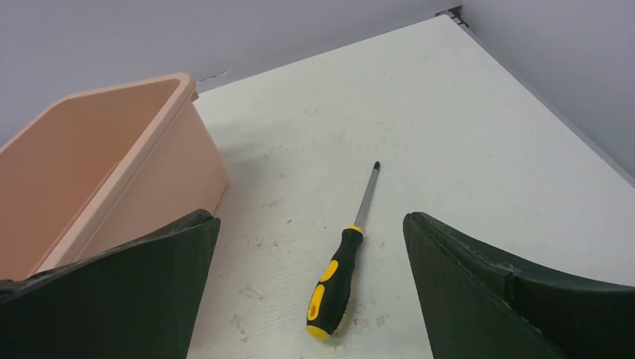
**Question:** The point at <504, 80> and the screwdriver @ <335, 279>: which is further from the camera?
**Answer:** Probably the point at <504, 80>.

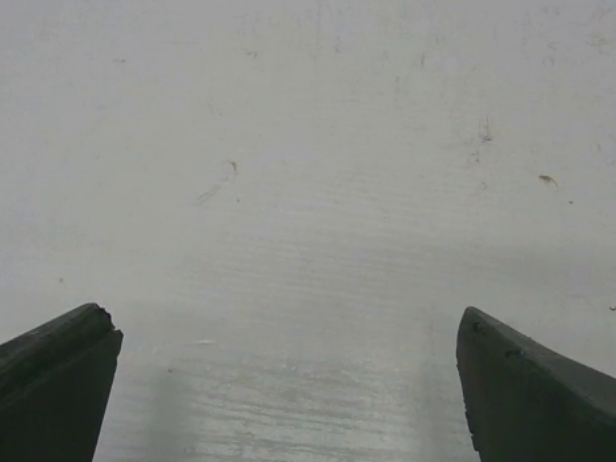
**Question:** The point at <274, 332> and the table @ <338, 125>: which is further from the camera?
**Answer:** Probably the table @ <338, 125>.

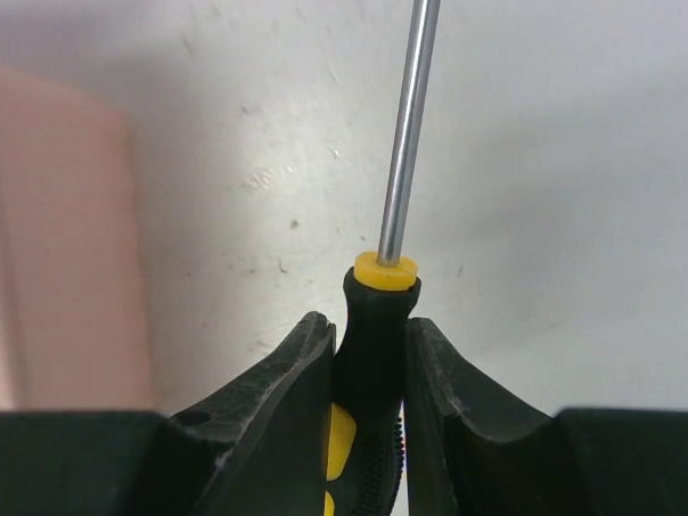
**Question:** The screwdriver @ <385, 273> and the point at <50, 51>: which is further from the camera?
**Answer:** Probably the point at <50, 51>.

